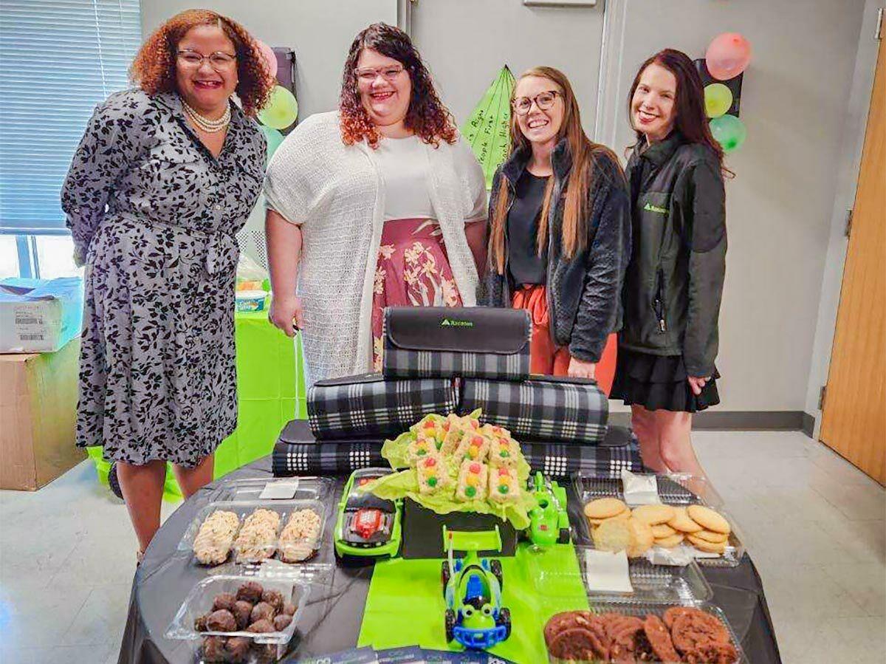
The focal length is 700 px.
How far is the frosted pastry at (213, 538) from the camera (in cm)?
110.6
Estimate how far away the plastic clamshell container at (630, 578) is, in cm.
103.8
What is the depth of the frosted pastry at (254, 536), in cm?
111.5
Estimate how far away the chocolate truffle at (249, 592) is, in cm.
96.7
